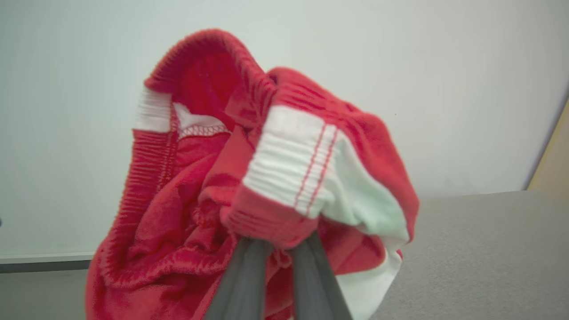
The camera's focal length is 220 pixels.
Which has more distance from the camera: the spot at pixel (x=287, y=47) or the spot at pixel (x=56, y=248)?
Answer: The spot at pixel (x=56, y=248)
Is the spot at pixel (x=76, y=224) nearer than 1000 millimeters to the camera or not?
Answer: Yes
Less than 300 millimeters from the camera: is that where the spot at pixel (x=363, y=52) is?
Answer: No
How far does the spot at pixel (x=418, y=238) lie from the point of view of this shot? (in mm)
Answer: Approximately 379 millimeters
